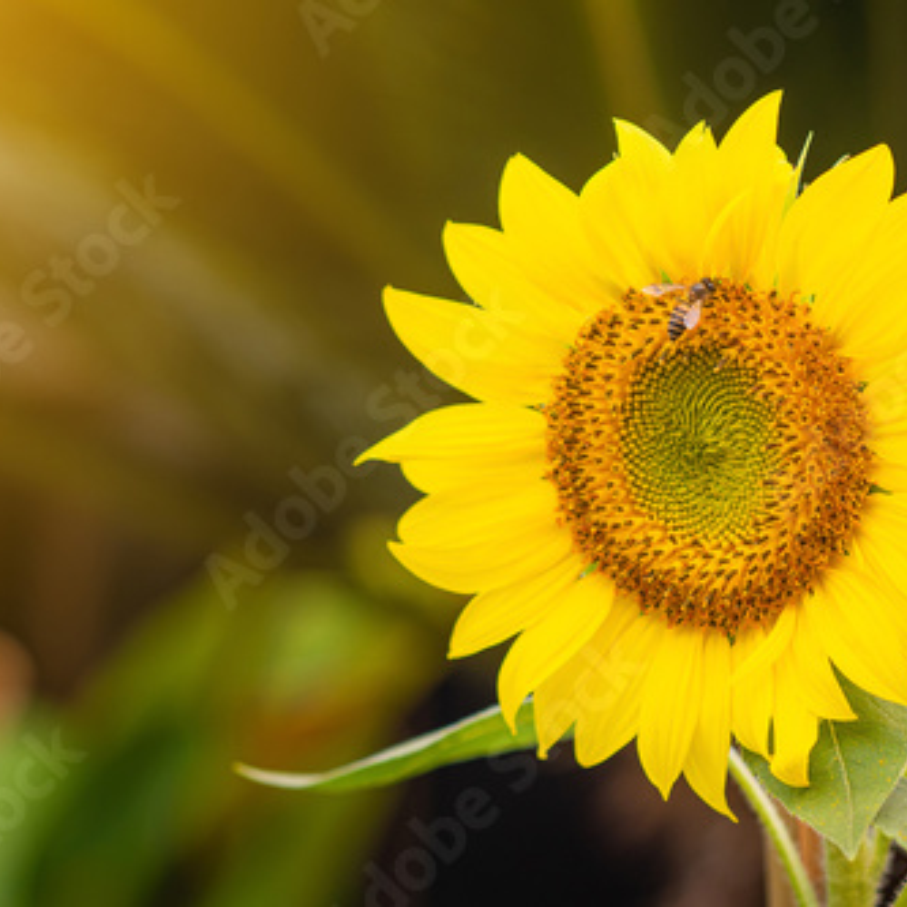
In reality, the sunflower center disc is 6.4 cm wide.
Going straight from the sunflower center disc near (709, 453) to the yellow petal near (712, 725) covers 6.1 cm.
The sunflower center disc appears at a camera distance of 46.1 cm.
